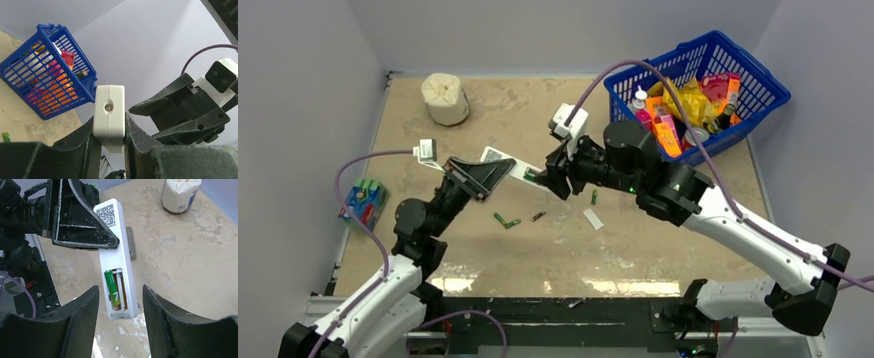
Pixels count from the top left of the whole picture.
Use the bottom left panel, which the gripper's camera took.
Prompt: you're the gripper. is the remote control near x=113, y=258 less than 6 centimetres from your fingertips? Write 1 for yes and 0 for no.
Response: 1

